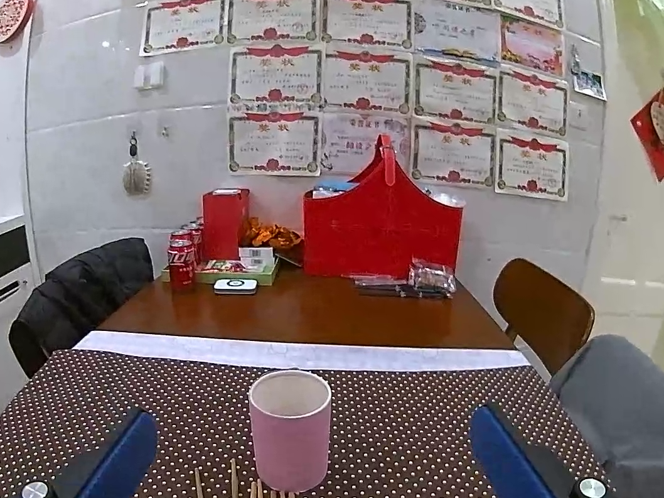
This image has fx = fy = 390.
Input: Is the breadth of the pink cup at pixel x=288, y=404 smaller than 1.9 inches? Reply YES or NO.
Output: NO
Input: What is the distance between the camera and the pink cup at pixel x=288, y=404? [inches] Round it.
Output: 15
